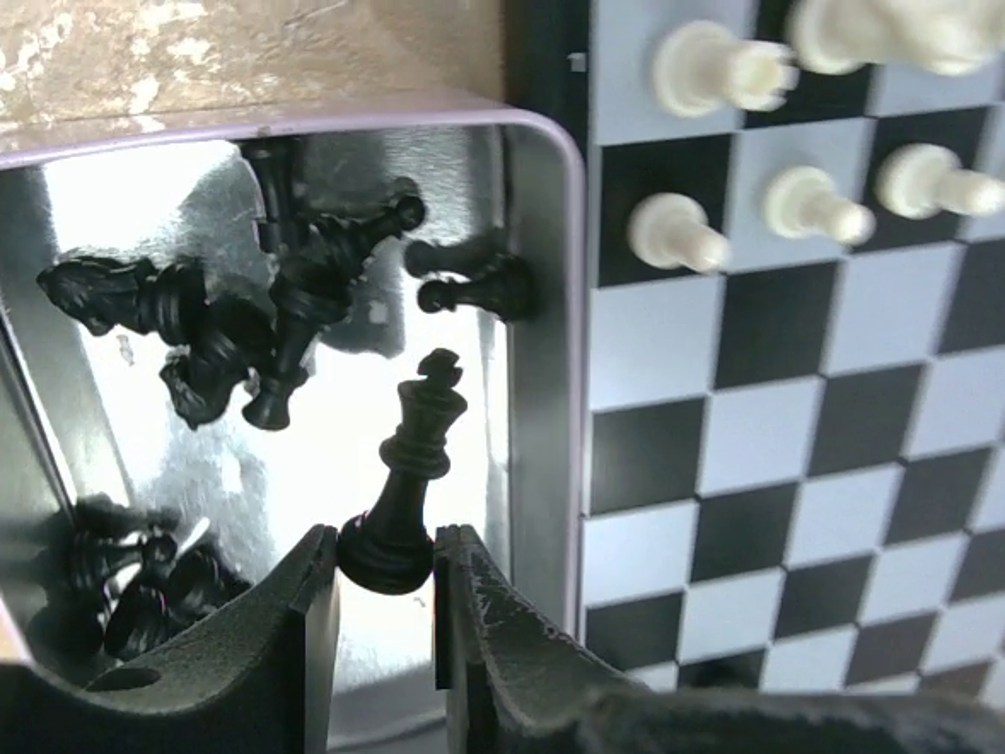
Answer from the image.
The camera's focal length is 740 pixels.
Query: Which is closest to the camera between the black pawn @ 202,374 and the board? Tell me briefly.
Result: Should be the black pawn.
